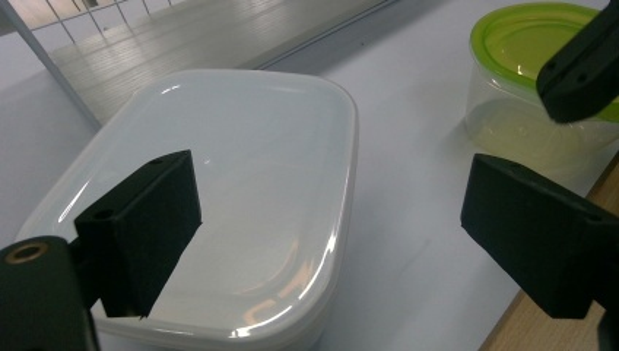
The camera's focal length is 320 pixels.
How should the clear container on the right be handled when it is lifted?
It should be gripped gently around its sides, so that the thin plastic is not crushed and the lid is not dislodged.
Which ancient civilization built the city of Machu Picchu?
Machu Picchu was built by the Inca civilization in the fifteenth century.
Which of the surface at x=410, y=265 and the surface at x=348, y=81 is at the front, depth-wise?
surface at x=410, y=265
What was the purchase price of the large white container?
The price of the container cannot be determined from the photo.
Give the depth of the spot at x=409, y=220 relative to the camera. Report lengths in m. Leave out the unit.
0.178
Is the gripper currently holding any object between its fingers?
No, the gripper's fingers are open and nothing is held between them.
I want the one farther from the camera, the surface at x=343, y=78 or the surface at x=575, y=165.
surface at x=343, y=78
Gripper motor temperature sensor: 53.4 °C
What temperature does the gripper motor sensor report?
53.4 °C
